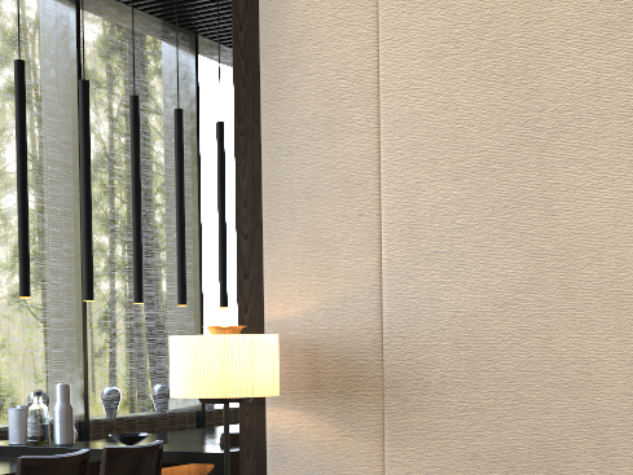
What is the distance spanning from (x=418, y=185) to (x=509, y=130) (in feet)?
1.17

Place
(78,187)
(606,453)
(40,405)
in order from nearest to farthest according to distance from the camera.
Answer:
(606,453) < (40,405) < (78,187)

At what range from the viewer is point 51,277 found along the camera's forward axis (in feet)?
26.7

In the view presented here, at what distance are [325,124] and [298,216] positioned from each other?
34 centimetres

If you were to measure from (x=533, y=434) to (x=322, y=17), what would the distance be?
1638 millimetres

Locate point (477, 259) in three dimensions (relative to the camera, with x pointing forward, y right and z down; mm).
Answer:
(3814, 531, 74)

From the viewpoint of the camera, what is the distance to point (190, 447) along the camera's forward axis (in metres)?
6.08

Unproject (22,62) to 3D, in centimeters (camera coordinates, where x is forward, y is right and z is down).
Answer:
(627, -156, -92)

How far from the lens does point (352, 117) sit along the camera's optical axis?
4.08m

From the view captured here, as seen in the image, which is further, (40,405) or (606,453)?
(40,405)

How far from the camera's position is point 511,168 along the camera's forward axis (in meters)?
3.78

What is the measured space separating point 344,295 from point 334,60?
83 centimetres

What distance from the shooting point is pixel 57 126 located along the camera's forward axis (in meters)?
8.35

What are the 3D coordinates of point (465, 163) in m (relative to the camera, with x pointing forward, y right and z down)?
(3.86, 0.49, -0.24)

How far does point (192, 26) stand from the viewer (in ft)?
31.6

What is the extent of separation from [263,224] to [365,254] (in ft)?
1.43

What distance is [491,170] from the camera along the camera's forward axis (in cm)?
382

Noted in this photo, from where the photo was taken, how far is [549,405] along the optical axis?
12.0 feet

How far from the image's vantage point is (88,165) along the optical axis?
263 inches

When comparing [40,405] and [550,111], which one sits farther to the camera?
[40,405]

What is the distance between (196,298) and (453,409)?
603 cm

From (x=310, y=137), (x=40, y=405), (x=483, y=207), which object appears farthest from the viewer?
(x=40, y=405)

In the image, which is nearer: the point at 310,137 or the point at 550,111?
the point at 550,111
